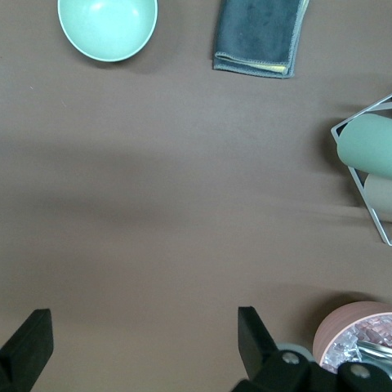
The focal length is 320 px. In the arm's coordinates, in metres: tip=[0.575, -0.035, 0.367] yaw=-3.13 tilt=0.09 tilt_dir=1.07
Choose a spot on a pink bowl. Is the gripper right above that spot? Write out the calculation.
Pink bowl: pixel (345, 327)
Going straight down, the gripper lands at: (167, 190)
Offset right in the image ≈ 0.271 m
Offset up in the image ≈ -0.199 m
Image right, in the arm's axes = (cos(yaw), sin(yaw)) = (cos(-3.13), sin(-3.13)) = (-1.000, -0.012)
Image up, in the arm's axes = (-sin(yaw), cos(yaw)) = (0.012, -1.000)
Move = offset right × image right + offset up × image up = 0.271 × (-1.000, -0.012) + (-0.199) × (0.012, -1.000) = (-0.273, 0.196) m
New position = tip + move = (0.575, -0.035) + (-0.273, 0.196) = (0.302, 0.161) m
Length of the move = √((-0.273)² + 0.196²) = 0.336 m
Lined up (within 0.02 m)? 0.336 ≥ 0.02, so no
